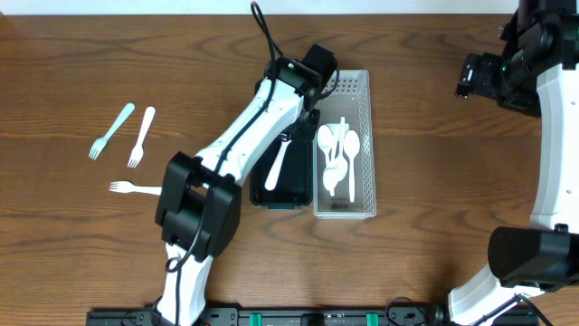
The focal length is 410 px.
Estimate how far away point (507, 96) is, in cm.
60.7
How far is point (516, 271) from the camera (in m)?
0.462
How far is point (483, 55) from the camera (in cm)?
62.6
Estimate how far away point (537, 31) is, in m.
0.455
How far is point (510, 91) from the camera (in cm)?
58.5
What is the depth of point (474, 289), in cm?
60.9
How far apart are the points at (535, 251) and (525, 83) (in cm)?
23.9
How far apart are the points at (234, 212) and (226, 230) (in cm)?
2.7
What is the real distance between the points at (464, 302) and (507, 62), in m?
0.361
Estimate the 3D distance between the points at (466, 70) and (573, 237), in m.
0.288
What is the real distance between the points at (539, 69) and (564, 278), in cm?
24.1
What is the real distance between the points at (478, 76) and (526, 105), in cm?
8.1
